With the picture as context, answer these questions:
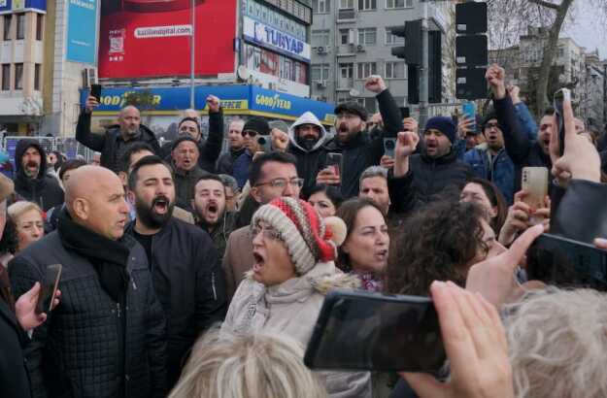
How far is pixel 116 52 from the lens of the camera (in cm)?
4634

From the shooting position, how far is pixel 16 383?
2.34 meters

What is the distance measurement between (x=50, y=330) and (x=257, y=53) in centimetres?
4402

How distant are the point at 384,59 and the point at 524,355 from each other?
194ft

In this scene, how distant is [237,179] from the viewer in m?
7.44

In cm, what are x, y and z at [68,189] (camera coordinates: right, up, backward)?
(-116, 5, -341)

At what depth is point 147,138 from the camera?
729 centimetres

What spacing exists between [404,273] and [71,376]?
5.45ft

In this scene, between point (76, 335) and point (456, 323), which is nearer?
point (456, 323)

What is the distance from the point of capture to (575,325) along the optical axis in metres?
1.17

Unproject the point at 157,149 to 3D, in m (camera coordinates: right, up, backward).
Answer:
(-1.52, 0.51, -7.24)

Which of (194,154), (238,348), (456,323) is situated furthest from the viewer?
(194,154)

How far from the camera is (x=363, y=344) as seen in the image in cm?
101

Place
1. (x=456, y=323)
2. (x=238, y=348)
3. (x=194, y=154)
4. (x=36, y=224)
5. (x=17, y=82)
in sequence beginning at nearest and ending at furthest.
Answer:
1. (x=456, y=323)
2. (x=238, y=348)
3. (x=36, y=224)
4. (x=194, y=154)
5. (x=17, y=82)

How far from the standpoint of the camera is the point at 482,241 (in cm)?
261

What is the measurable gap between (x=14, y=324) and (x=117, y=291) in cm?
91

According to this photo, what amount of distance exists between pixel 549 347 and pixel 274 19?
49.1 m

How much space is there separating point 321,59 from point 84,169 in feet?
189

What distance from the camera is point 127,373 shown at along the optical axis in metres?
3.33

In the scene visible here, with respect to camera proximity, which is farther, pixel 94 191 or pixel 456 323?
pixel 94 191

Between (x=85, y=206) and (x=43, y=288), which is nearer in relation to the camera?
(x=43, y=288)

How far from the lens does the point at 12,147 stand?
19547 millimetres

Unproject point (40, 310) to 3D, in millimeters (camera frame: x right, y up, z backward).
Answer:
(-1033, -437, -2719)
